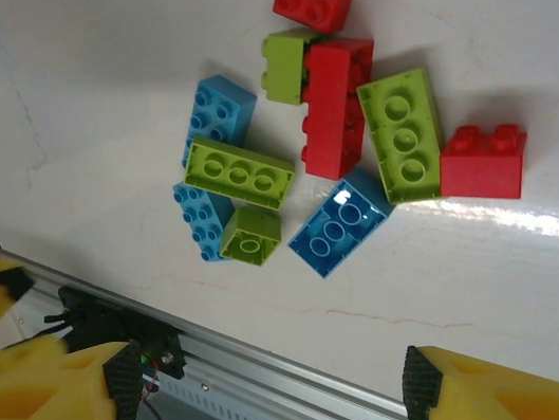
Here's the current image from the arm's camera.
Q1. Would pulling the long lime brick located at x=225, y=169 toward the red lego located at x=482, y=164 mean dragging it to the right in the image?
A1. yes

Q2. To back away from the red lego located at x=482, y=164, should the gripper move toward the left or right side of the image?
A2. left

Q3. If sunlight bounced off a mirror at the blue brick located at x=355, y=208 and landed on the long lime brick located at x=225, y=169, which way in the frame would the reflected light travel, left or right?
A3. left

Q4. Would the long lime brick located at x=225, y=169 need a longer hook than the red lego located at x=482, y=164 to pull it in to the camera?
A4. yes

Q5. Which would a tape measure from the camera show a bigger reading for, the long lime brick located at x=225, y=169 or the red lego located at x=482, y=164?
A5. the long lime brick

